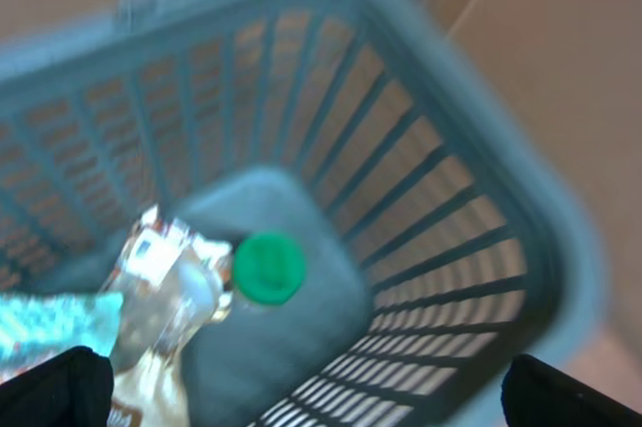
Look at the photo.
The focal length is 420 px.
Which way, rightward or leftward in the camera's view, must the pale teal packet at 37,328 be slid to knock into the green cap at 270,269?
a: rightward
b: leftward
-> a
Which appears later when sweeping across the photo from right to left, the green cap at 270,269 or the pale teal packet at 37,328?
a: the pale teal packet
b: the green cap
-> a
